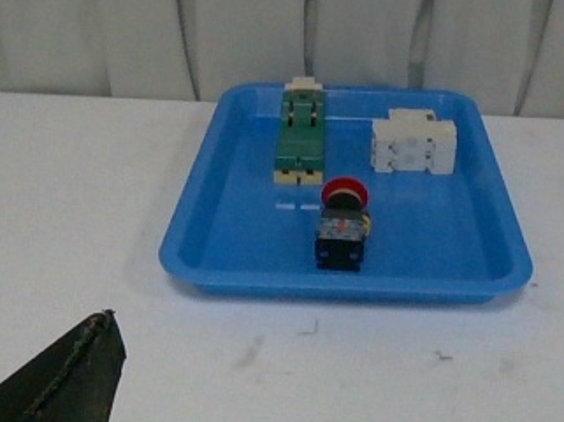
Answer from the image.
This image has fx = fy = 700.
As seen in the picture, which way should the gripper move horizontally to close the gap between itself and the blue tray located at [231, 250]? Left
With the button as the goal, is the required motion of the blue tray located at [231, 250] to the left or to the right in the image? Right
